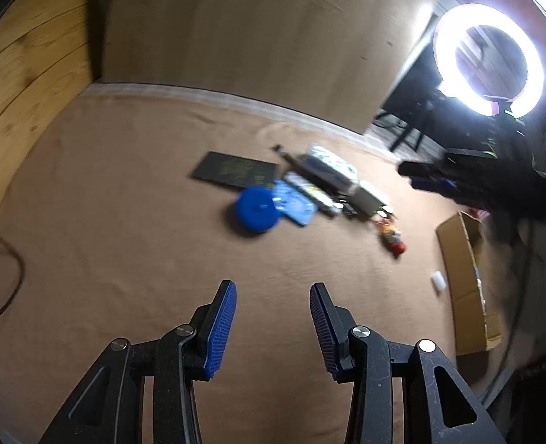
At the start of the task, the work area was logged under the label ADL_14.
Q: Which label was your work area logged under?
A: It was logged under the label ADL_14.
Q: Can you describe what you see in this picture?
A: Your black gripper fingers point toward a brown surface scattered with small items, including a round blue object and a dark flat one, with a box at the right edge and a bright ring-shaped light at the upper right.
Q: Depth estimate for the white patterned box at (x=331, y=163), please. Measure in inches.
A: 11.2
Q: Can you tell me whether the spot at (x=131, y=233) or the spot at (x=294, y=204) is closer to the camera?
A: spot at (x=131, y=233)
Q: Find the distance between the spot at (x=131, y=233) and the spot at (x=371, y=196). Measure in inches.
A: 11.4
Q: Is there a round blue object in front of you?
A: Yes, there is.
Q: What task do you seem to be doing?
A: Picking up or sorting small tabletop items
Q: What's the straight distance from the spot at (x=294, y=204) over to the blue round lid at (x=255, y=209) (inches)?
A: 2.2
